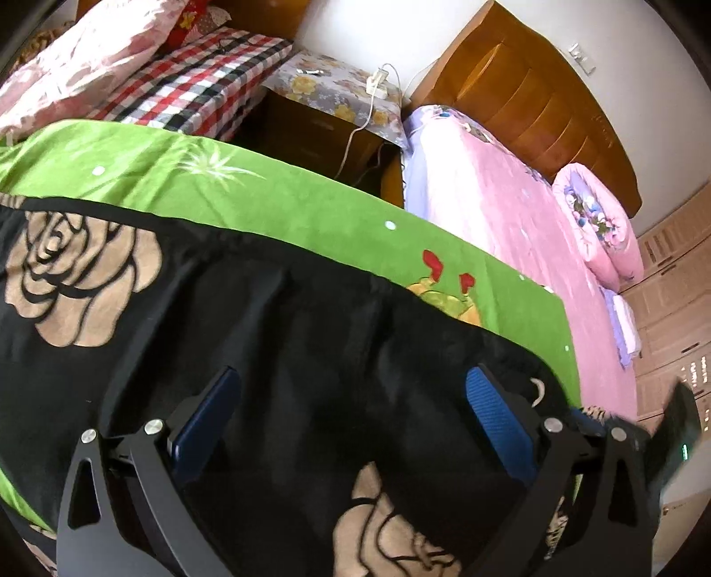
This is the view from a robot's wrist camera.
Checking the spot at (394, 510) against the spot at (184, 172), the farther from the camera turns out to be the spot at (184, 172).
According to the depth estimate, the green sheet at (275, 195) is 20.3 cm from the camera.
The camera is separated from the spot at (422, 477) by 14.7 cm.
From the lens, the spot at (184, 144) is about 18.4 cm away.
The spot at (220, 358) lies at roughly 13.6 cm from the camera.
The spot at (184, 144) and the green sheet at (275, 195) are 10.5 cm apart.
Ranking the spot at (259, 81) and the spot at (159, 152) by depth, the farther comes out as the spot at (259, 81).
